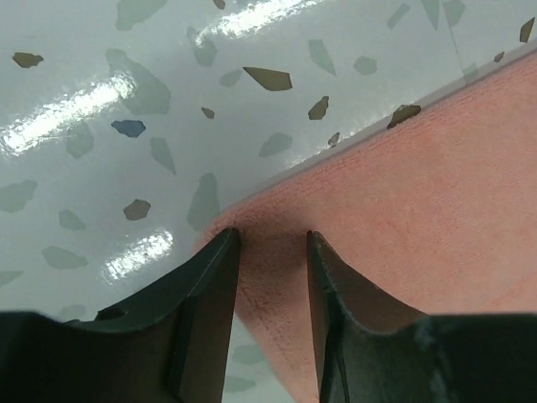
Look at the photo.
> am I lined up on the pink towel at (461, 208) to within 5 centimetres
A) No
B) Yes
A) No
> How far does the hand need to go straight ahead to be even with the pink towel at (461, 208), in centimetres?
1.7 centimetres
